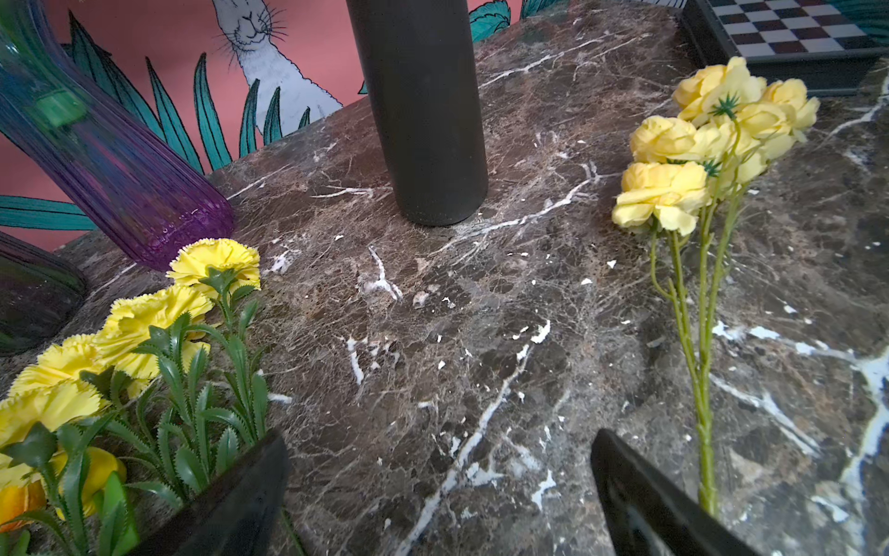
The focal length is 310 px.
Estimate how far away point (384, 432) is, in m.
0.21
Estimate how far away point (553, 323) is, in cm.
23.9
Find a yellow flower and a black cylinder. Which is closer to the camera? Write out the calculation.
Yellow flower: at (220, 253), depth ≈ 27.1 cm
Black cylinder: at (412, 35), depth ≈ 19.7 cm
Compare the depths: 19.7 < 27.1
Answer: black cylinder
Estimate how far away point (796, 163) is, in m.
0.29
